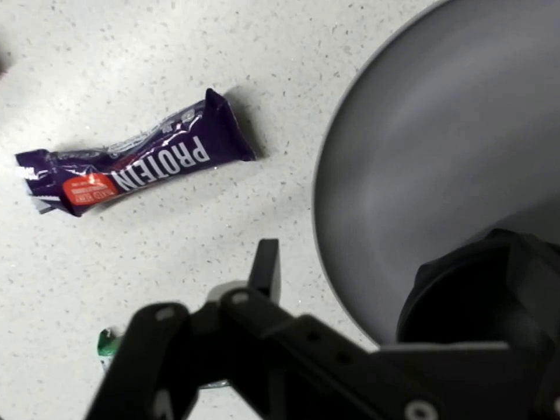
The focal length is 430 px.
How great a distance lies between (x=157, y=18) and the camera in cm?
25.8

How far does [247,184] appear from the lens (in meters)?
0.283

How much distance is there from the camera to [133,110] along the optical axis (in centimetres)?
27.9

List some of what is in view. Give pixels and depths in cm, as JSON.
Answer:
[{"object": "grey plate", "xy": [462, 129], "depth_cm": 24.6}, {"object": "purple bar", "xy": [136, 163], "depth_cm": 25.8}]

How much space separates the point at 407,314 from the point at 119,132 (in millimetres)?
211

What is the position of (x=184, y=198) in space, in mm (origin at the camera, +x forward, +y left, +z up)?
(293, 64, 8)

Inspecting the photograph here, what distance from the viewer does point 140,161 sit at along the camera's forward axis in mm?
257

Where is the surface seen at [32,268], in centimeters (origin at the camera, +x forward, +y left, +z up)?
(33.1, 18.1, -4.3)

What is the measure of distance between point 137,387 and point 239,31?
0.218 meters

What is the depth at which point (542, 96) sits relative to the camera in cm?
23.2

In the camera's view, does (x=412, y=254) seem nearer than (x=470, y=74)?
No

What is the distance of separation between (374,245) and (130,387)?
215 millimetres

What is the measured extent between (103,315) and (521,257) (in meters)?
0.297

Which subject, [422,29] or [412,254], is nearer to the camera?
[422,29]

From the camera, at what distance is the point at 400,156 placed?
0.845 feet

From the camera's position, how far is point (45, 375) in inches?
14.35

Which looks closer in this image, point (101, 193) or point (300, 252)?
point (101, 193)

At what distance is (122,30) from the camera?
263 mm
